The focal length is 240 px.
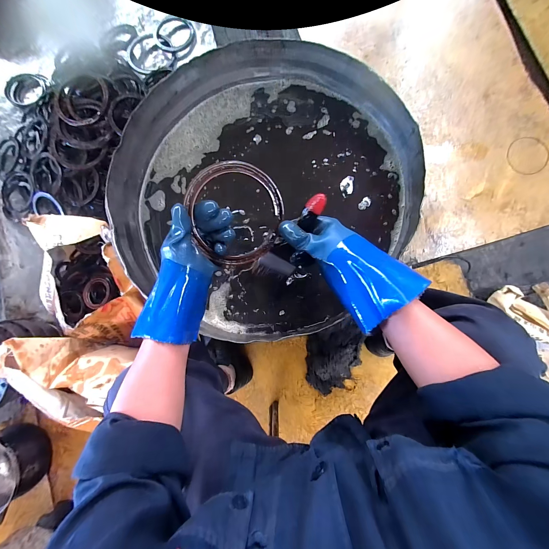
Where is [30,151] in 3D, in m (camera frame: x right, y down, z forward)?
(-0.800, -0.404, 0.796)

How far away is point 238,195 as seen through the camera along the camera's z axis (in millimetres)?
504

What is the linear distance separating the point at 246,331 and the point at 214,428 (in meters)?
0.163

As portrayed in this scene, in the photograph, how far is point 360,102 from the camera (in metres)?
0.488

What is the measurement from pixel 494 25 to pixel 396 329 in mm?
1104

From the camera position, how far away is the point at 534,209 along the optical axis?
26.80 inches

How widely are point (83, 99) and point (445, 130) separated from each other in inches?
43.80

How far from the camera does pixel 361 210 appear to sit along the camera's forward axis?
479mm

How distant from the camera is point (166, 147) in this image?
1.728ft

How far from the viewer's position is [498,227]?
699 mm

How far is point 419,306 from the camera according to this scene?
0.304 meters

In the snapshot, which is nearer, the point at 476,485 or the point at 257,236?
the point at 476,485

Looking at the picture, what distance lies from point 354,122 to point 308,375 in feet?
2.156

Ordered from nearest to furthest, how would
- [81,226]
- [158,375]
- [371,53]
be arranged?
[158,375] < [81,226] < [371,53]

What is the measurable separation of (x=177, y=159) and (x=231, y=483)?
594mm

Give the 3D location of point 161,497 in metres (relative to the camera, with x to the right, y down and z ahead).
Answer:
(-0.110, 0.218, 0.237)

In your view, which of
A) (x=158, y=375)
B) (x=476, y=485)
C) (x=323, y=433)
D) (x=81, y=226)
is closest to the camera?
(x=476, y=485)

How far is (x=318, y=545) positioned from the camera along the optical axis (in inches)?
7.70

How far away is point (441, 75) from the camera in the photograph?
77.2 centimetres

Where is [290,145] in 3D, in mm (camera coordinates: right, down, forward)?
(33, -269, 504)

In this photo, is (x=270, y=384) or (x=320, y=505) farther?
(x=270, y=384)

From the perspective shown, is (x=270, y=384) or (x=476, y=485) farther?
(x=270, y=384)

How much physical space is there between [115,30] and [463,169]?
1259 millimetres
